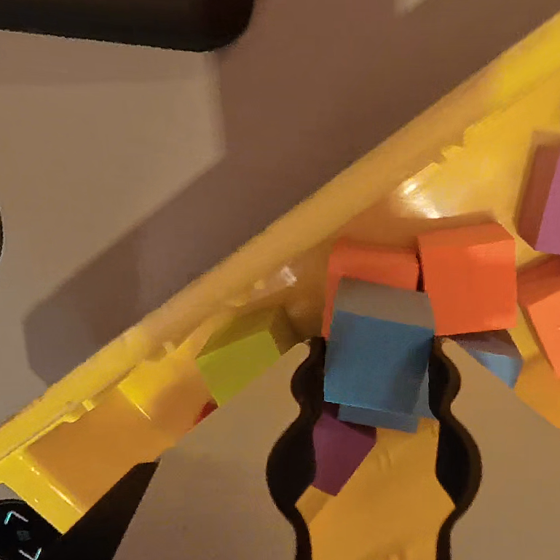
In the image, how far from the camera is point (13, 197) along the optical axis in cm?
20.4

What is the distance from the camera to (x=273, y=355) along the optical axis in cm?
17.2

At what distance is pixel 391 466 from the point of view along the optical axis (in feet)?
0.592

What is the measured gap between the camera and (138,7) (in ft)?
0.549

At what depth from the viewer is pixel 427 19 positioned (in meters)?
0.172

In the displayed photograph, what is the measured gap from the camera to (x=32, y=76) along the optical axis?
194 millimetres

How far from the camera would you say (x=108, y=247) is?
203 mm

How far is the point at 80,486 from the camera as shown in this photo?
17.4cm

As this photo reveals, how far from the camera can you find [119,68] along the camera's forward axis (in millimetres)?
189
